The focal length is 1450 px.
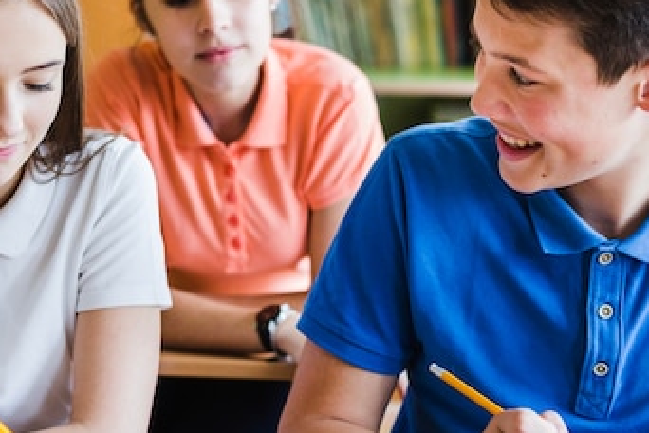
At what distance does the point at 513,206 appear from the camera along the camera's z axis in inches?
58.2

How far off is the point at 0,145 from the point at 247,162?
0.89m

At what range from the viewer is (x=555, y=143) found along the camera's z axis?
1.38m

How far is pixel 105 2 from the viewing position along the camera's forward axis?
4.04 metres

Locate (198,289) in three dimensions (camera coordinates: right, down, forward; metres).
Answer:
(-0.21, 0.12, 2.43)

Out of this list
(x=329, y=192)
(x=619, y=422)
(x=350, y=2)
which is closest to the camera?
(x=619, y=422)

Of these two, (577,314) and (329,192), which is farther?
(329,192)

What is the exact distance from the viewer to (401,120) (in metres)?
4.50

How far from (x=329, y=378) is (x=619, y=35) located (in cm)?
45

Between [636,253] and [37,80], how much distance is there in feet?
2.13

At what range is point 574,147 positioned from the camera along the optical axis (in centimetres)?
139

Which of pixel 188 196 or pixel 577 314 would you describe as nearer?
pixel 577 314

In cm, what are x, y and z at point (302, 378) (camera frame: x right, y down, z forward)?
(-2, 17, 149)

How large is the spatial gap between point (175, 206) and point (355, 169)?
0.31 metres

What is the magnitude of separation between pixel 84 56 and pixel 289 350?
1.81 feet

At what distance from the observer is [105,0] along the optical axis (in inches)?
159

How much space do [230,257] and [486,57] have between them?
3.59 ft

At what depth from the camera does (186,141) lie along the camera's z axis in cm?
240

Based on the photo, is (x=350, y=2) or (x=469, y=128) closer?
(x=469, y=128)

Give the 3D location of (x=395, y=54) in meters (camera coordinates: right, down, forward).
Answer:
(0.21, -0.48, 4.25)

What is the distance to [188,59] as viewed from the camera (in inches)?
93.0

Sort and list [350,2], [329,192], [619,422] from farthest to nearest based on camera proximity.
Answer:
1. [350,2]
2. [329,192]
3. [619,422]

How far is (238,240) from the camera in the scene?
240 cm
